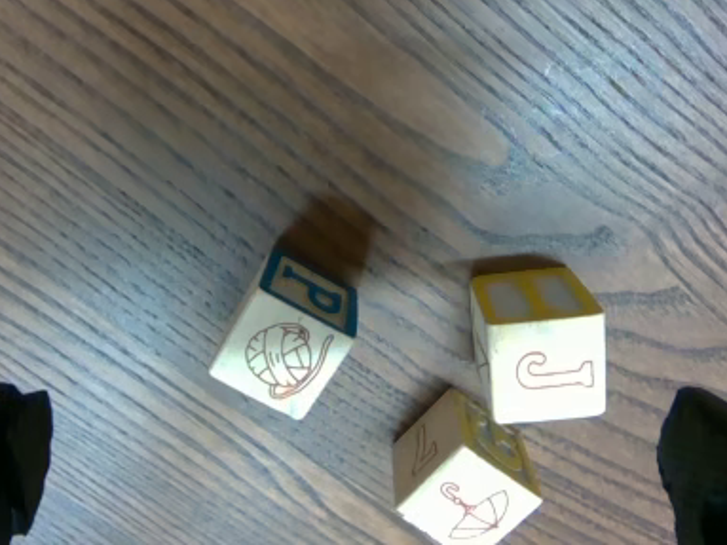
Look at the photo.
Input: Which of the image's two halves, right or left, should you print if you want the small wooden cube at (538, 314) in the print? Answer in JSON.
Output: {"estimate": "right"}
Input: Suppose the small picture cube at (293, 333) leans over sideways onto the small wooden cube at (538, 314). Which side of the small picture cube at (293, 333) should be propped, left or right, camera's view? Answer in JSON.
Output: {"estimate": "right"}
